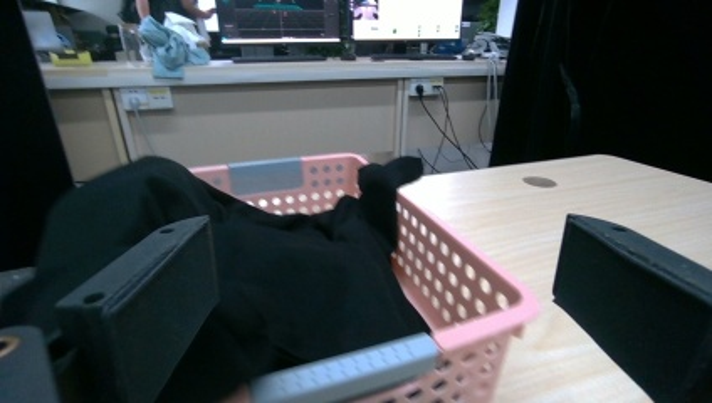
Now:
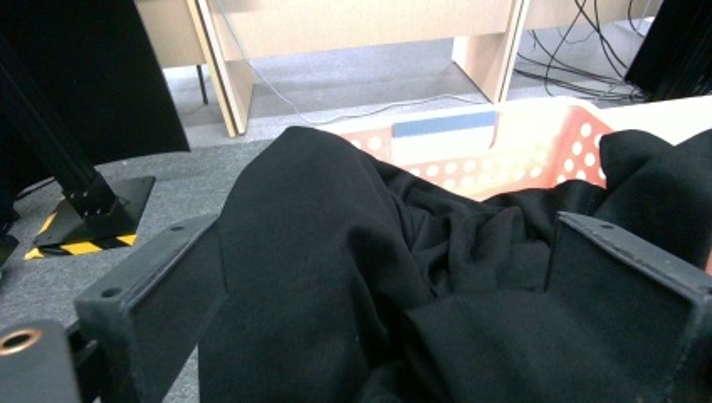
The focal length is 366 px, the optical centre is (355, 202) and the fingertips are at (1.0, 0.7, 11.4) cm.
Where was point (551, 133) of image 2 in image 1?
[340, 176]
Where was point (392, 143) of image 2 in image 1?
[230, 181]
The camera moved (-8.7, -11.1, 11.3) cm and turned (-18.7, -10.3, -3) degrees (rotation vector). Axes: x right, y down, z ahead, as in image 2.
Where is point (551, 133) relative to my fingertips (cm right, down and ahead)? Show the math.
Same point in image 1: (340, 176)
Lens distortion: small
Without the rotation = (340, 176) rotated by (18.7, 10.3, 3) degrees = (413, 48)
Shift in x = 413 - 551 = -138 px
Pixels from centre = 413 - 355 = 58 px
Depth = (focal length · move right - pixels from centre · move ahead) / shift = (366 · (-8.7) - 58 · 11.3) / (-138) = (-3184.2 - 655.4) / (-138) = -3839.6 / (-138) = 27.8 cm
Right of the camera ≈ 15.1 cm
Down from the camera ≈ -5.3 cm
From the fingertips = (right, down, depth) - fingertips = (15.1, -5.3, 27.8) - (1.0, 0.7, 11.4) = (14.1, -6.0, 16.4) cm
Between the fingers? no
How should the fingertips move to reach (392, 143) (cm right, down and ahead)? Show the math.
Same point in image 1: (230, 181)
Lens distortion: small
Without the rotation = (230, 181) rotated by (18.7, 10.3, 3) degrees = (298, 53)
Shift in x = 298 - 392 = -94 px
Pixels from centre = 298 - 355 = -57 px
Depth = (focal length · move right - pixels from centre · move ahead) / shift = (366 · (-8.7) - (-57) · 11.3) / (-94) = (-3184.2 - (-644.1)) / (-94) = -2540.1 / (-94) = 27.0 cm
Right of the camera = (x - centre x) · depth / focal length = (392 - 355) · 27.0 / 366 = 2.7 cm
Down from the camera = (y - centre y) · depth / focal length = (143 - 202) · 27.0 / 366 = -4.4 cm
From the fingertips = (right, down, depth) - fingertips = (2.7, -4.4, 27.0) - (1.0, 0.7, 11.4) = (1.7, -5.1, 15.6) cm
Between the fingers? no
